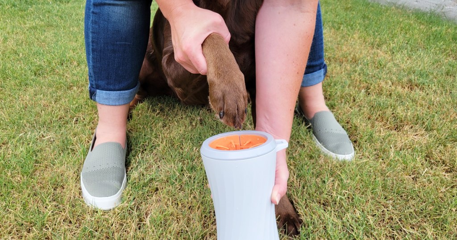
1. More than 6 cm wide: is that true of the gray slip-on sneaker at pixel (104, 175)? Yes or no?
yes
2. Could you work out the distance between the white plastic cup at pixel (243, 186) and the gray slip-on sneaker at pixel (104, 175)? Round it. Tell me briefly.
It comes to 38 cm.
3. In the real world, how long is the orange silicone insert? Round it. Tell me briefly.
Looks like 9 cm.
4. the gray slip-on sneaker at pixel (104, 175) vs the orange silicone insert, which is further away
Tell me briefly.
The gray slip-on sneaker, it's more distant.
